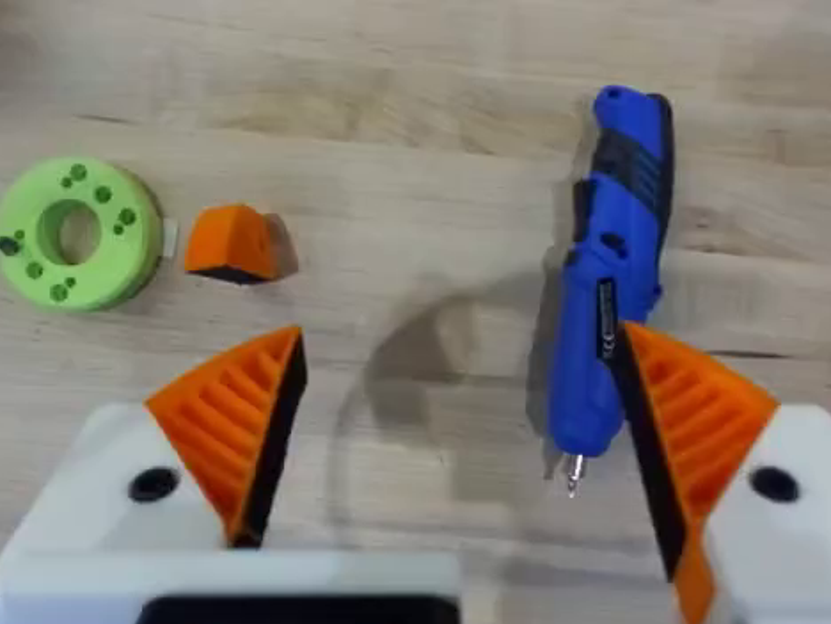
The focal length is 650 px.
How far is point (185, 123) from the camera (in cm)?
39.2
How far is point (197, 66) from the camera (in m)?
0.393
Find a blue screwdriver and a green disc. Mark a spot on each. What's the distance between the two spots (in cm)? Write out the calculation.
Blue screwdriver: at (624, 196), depth ~ 35.2 cm
Green disc: at (68, 185), depth ~ 37.3 cm
Gap across the image ~ 31.4 cm
Depth gap = 37.3 - 35.2 = 2.1 cm
Distance = sqrt(gap across the image**2 + depth gap**2) = sqrt(31.4**2 + 2.1**2) = 31.5 cm
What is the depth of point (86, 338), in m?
0.387
